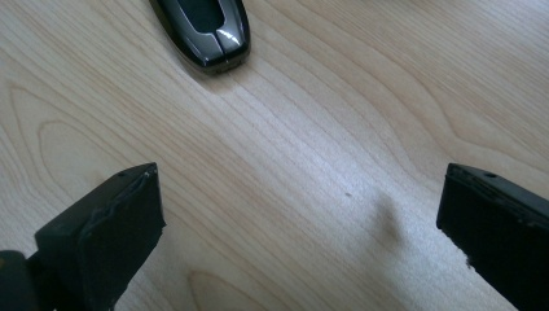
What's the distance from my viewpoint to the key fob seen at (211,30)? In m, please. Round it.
0.13m
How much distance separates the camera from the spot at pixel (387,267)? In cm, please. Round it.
11cm
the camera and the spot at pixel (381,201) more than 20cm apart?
Nope
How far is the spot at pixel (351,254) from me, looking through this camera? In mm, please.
112mm
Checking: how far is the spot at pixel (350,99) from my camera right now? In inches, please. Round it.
5in
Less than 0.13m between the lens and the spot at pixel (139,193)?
Yep
